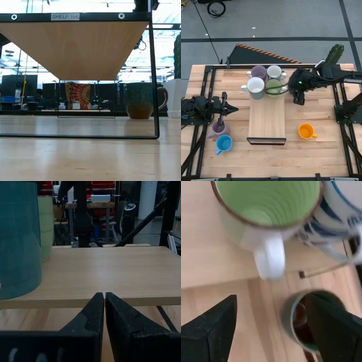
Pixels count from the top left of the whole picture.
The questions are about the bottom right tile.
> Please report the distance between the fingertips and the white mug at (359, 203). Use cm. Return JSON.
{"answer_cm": 10.4}
